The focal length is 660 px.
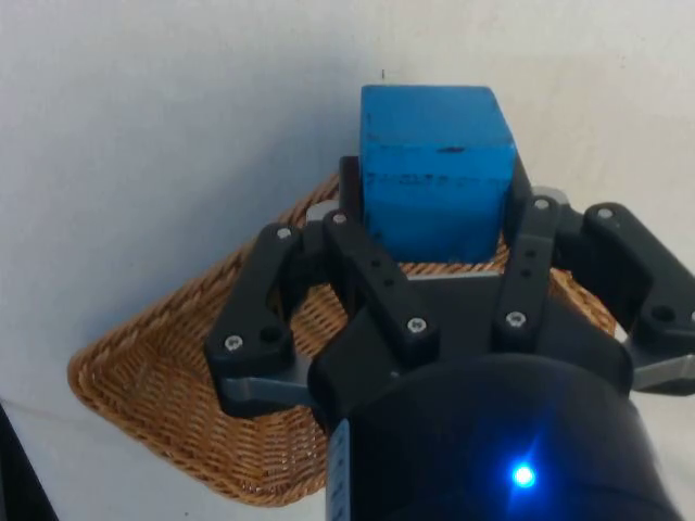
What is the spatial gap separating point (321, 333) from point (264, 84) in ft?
0.564

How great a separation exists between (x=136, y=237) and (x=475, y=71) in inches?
8.99

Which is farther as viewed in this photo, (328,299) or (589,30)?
(328,299)

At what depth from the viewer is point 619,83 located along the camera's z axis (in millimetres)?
355

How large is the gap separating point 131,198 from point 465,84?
0.678ft

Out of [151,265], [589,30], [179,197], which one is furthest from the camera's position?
[151,265]

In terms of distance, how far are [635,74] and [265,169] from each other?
0.684 feet

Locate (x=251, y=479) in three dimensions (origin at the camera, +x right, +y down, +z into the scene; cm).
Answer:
(-7.2, 15.2, 48.6)

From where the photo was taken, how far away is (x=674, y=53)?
0.345 meters

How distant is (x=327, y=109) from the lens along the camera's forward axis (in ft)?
1.194

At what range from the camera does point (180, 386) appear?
0.469m

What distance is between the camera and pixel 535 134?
37.3cm

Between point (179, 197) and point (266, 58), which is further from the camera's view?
point (179, 197)

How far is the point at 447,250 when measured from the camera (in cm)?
20.7

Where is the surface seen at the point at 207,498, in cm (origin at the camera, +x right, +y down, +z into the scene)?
(-12.8, 20.5, 60.2)

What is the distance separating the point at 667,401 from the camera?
512 millimetres

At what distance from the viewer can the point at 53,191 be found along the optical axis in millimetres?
399

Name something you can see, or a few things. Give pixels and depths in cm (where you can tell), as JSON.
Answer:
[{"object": "basket", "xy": [185, 380], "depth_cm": 47.2}, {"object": "blue cube", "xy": [434, 169]}]
